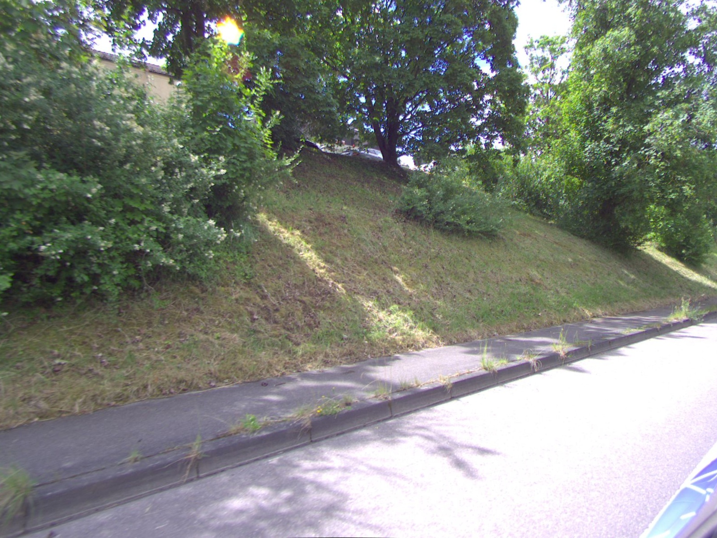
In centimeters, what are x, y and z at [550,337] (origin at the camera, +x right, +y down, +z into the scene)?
(351, 122, 832)

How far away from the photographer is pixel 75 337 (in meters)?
4.69

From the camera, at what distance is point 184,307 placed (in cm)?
582

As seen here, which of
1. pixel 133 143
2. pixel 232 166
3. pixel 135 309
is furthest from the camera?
pixel 232 166

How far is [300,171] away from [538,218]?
13.3 m

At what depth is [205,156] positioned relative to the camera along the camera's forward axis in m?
7.34

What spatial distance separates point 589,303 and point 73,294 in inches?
479

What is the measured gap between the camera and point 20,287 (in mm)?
4642

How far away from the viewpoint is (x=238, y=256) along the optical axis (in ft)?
23.6

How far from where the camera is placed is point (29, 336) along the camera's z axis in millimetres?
4420

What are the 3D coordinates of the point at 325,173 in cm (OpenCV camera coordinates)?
(-116, -321, 1546)

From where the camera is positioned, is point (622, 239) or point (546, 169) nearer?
point (622, 239)

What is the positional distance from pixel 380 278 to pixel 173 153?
4457 millimetres

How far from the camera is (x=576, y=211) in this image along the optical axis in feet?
70.6

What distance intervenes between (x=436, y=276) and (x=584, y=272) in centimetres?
780

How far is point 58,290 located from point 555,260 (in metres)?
14.6

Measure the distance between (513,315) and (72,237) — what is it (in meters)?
8.22

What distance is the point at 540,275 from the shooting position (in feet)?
43.6

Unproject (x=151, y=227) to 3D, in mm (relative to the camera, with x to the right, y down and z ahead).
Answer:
(-2768, -530, 5845)

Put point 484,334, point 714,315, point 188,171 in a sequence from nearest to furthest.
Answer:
point 188,171
point 484,334
point 714,315

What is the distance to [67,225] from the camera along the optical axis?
466cm

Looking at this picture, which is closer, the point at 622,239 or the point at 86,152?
the point at 86,152
